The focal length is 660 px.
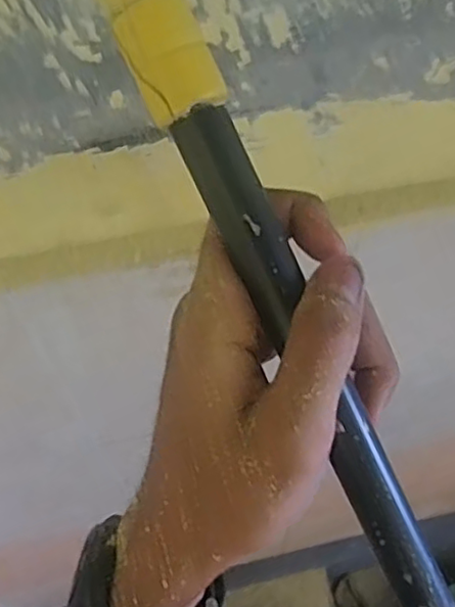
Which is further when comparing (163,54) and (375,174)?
(375,174)

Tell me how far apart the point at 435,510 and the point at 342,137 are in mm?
1027

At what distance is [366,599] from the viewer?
1.643m

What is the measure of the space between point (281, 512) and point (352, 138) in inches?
8.08

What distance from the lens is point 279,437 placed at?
7.82 inches

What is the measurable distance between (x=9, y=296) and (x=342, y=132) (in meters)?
0.201

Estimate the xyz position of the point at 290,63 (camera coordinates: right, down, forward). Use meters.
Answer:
(0.027, -0.101, 0.296)

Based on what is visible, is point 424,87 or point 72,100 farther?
point 424,87

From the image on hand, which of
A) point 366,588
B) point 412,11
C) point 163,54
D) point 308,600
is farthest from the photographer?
point 366,588

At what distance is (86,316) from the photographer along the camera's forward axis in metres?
0.402

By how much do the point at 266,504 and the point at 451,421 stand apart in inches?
34.80

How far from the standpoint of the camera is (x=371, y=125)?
1.106 feet

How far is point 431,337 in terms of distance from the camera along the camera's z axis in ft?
3.094

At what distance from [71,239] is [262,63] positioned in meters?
0.133

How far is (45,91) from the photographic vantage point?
0.283 meters

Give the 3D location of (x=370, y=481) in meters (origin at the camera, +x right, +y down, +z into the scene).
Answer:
(0.049, 0.061, 0.219)

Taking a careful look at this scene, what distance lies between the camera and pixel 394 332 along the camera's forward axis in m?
0.970

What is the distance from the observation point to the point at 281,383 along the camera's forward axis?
0.651ft

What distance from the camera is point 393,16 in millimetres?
288

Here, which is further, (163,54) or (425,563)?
(425,563)

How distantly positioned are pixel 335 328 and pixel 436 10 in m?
0.169

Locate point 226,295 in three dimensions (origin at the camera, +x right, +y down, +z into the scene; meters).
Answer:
(0.000, -0.002, 0.209)

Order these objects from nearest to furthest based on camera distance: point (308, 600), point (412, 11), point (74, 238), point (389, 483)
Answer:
1. point (389, 483)
2. point (412, 11)
3. point (74, 238)
4. point (308, 600)
